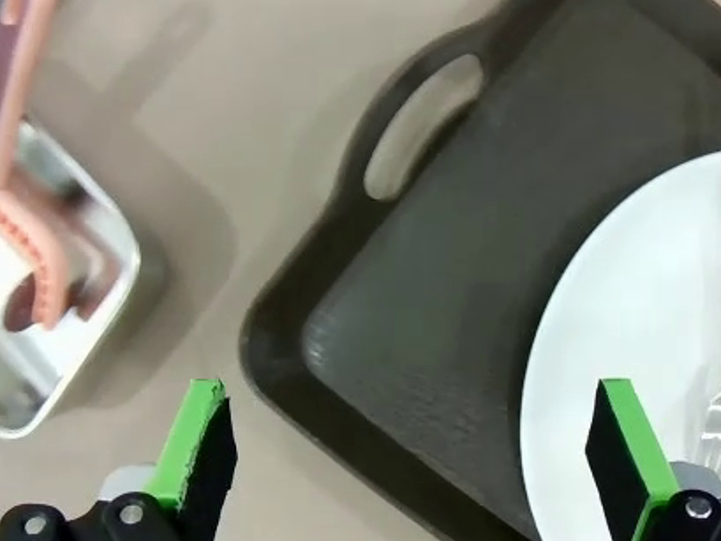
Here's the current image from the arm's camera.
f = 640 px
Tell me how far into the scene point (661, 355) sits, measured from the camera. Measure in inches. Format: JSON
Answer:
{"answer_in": 11.2}
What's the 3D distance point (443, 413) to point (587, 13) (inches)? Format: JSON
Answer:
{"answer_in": 8.7}
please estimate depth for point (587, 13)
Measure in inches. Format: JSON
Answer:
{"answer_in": 12.1}
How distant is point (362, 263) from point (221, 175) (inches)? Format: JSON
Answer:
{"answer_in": 3.4}
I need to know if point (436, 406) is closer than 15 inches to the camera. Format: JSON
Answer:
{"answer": true}
